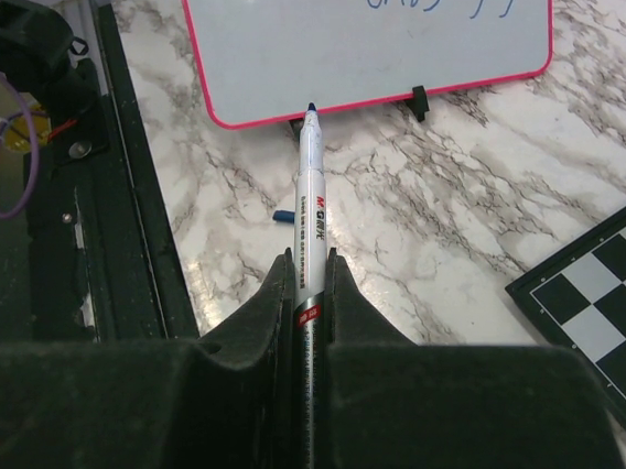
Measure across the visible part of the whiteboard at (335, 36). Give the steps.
Physical size ≈ 41.8 cm
Endpoints: (191, 36), (551, 36)
Size in pixels = 551 - 191 = 360 px
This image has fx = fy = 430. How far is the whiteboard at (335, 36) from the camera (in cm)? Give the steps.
Distance from the camera = focal length × physical size / size in pixels = 430 × 41.8 / 360 = 49.9 cm
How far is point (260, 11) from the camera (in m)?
0.469
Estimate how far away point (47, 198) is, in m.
0.522
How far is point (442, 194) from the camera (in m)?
0.463
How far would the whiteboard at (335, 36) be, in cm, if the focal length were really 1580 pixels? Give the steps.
Distance from the camera = focal length × physical size / size in pixels = 1580 × 41.8 / 360 = 183.5 cm
